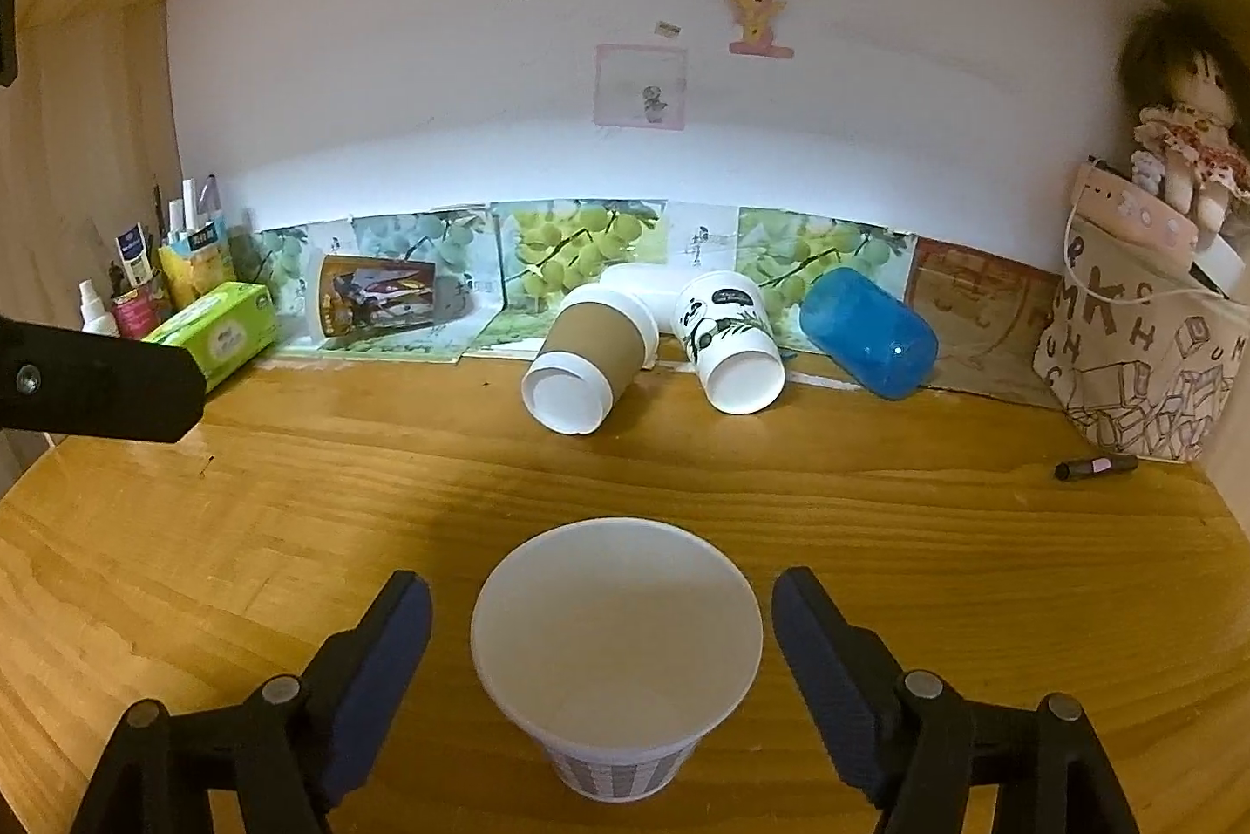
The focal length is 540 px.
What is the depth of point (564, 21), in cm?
33.2
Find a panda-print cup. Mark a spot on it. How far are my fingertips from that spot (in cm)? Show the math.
Where the fingertips would meet: pixel (607, 580), depth ≈ 12.9 cm
Panda-print cup: pixel (723, 331), depth ≈ 32.4 cm
Forward = object depth - fingertip depth = 32.4 - 12.9 = 19.5 cm
Right of the fingertips ≈ 7.3 cm
Down from the fingertips ≈ -9.9 cm
Straight-line distance = sqrt(forward^2 + right^2 + down^2) = sqrt(19.5^2 + 7.3^2 + (-9.9)^2) = 23.1 cm
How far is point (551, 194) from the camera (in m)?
0.42
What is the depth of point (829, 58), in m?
0.31
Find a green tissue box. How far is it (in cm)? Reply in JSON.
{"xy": [229, 323], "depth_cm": 39.0}
